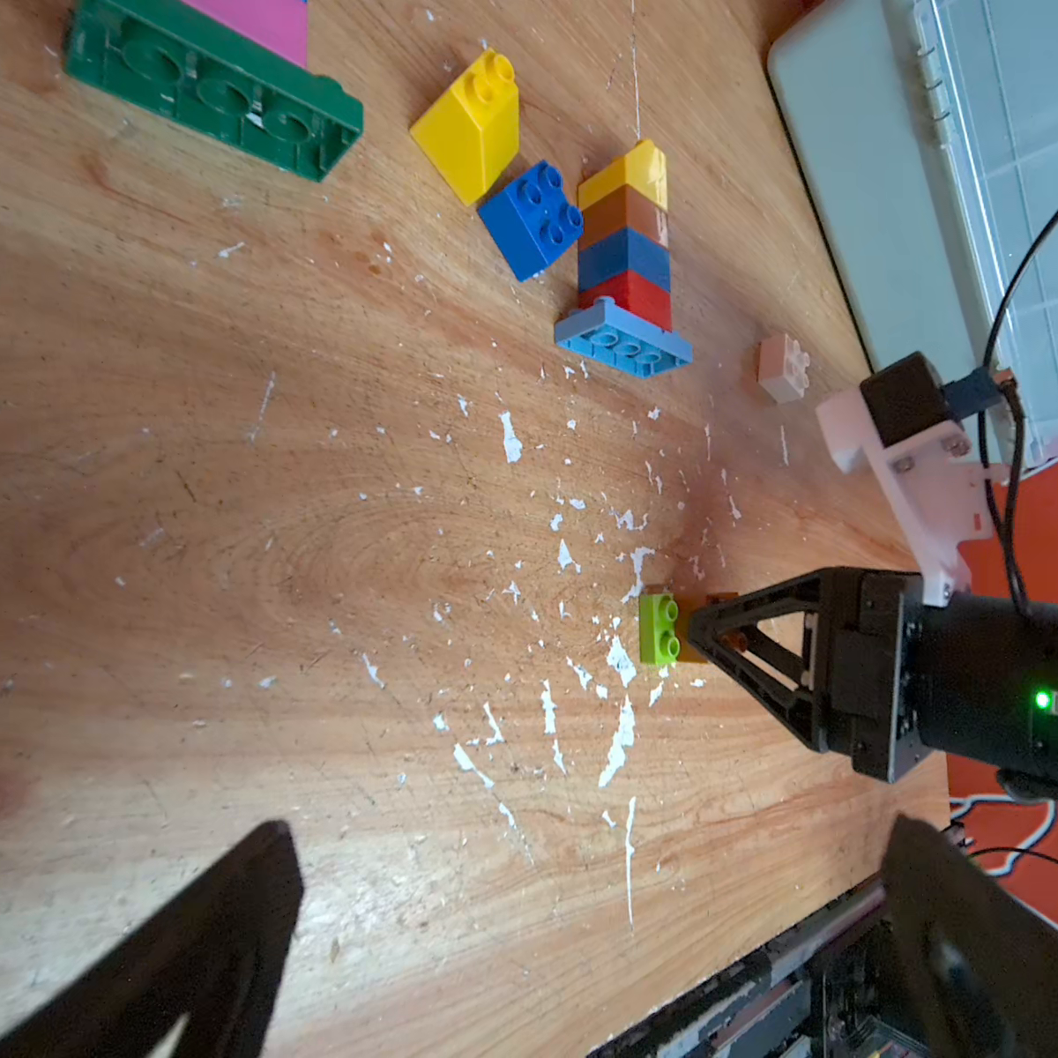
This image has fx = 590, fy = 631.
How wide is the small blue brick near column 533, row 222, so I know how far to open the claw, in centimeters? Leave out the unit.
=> 3.5
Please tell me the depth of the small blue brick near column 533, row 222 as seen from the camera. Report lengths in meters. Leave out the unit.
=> 0.238
